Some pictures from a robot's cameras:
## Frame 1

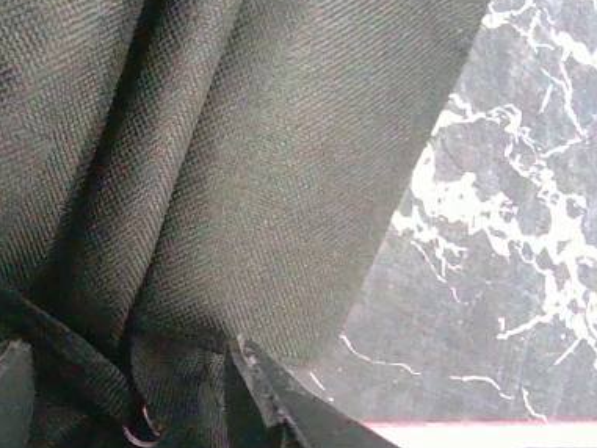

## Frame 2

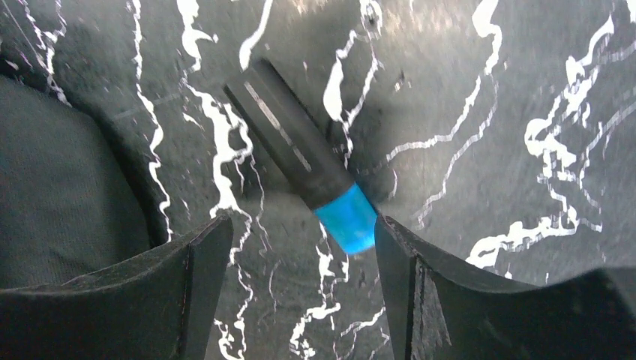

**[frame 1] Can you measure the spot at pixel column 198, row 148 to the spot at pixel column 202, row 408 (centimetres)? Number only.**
5.8

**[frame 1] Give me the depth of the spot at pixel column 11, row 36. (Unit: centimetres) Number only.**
10.3

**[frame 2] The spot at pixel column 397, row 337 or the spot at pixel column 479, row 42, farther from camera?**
spot at pixel column 479, row 42

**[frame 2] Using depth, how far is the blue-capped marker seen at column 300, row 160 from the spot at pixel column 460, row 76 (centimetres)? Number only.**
8.2

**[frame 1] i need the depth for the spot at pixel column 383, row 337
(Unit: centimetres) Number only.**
31.4

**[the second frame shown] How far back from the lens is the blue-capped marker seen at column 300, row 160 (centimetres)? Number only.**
15.2

